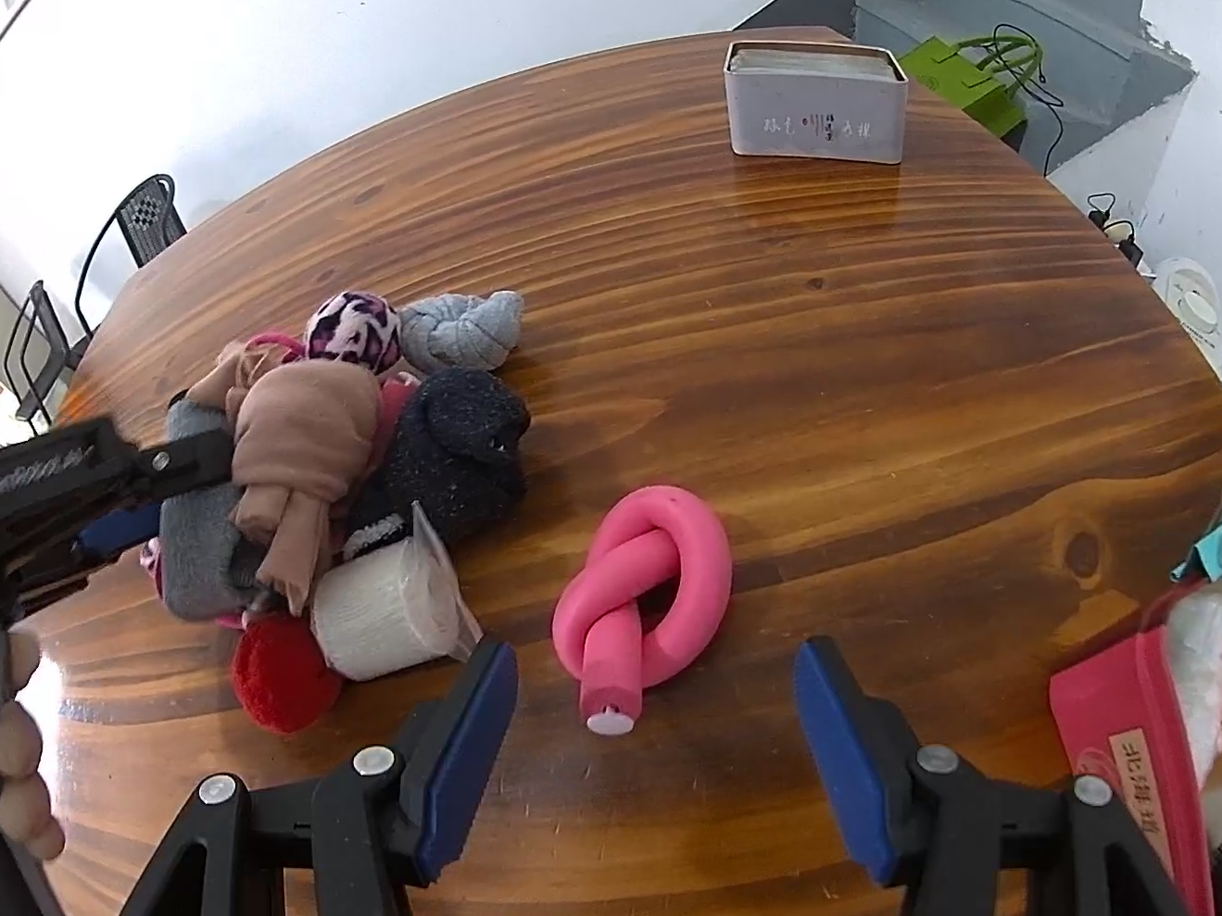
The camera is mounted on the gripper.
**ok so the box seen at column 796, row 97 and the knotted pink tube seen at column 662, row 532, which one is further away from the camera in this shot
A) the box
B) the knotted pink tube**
A) the box

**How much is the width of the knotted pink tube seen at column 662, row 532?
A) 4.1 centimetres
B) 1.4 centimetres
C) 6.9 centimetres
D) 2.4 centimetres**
A) 4.1 centimetres

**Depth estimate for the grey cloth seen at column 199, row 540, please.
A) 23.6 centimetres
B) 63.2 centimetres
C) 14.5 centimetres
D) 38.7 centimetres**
C) 14.5 centimetres

